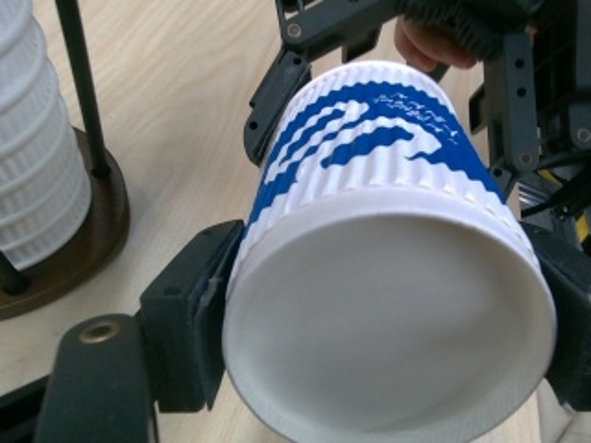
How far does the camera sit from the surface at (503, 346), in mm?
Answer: approximately 70 millimetres
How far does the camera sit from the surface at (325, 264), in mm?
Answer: approximately 66 millimetres
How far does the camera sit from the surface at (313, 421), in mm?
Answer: approximately 79 millimetres
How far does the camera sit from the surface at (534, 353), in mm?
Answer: approximately 68 millimetres
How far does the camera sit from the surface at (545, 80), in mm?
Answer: approximately 136 millimetres
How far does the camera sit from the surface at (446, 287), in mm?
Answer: approximately 66 millimetres
